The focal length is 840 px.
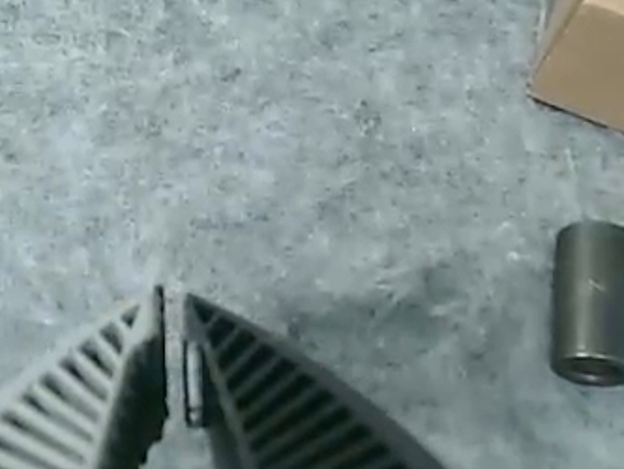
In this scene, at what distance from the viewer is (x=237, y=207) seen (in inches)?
8.15

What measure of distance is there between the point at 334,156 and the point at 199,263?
4.5cm

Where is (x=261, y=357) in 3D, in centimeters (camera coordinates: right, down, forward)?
(-0.7, 1.7, 11.8)

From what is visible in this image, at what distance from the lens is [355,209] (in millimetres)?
210

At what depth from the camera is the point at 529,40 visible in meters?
0.24

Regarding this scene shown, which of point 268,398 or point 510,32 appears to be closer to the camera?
point 268,398

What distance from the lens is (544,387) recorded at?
196 mm

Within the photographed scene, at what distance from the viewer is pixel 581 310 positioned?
195mm

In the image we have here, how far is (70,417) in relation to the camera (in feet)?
0.33

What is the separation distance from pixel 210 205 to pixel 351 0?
7.7 cm

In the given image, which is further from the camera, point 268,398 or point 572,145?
point 572,145

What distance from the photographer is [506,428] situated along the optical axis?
191mm

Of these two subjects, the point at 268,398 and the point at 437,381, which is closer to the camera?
the point at 268,398

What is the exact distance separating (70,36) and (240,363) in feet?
0.47

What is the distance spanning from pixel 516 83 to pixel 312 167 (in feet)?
0.21

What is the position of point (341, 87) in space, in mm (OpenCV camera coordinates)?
(8, -39, 226)

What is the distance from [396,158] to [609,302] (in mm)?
61

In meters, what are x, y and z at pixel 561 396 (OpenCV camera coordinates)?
(0.055, 0.036, 0.195)

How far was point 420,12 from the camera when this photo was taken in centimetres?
24.0

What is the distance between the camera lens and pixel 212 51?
228 millimetres

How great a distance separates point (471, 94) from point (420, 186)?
33 millimetres
